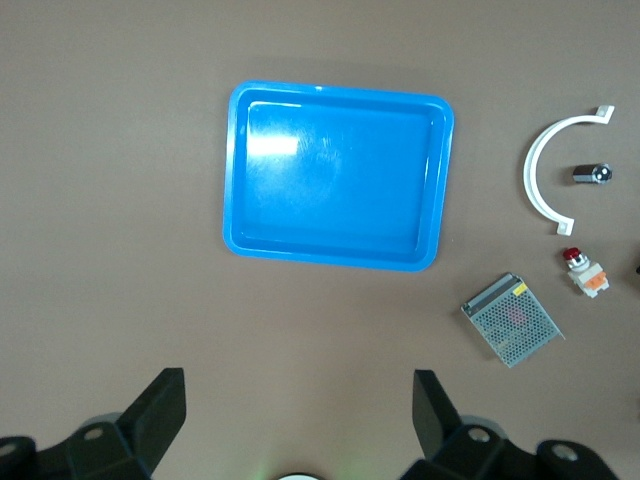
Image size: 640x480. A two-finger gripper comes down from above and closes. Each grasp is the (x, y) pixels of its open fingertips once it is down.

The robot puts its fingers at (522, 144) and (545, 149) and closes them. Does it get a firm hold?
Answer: Yes

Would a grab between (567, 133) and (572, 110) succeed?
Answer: Yes

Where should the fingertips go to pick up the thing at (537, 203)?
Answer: [[517, 144], [549, 150]]

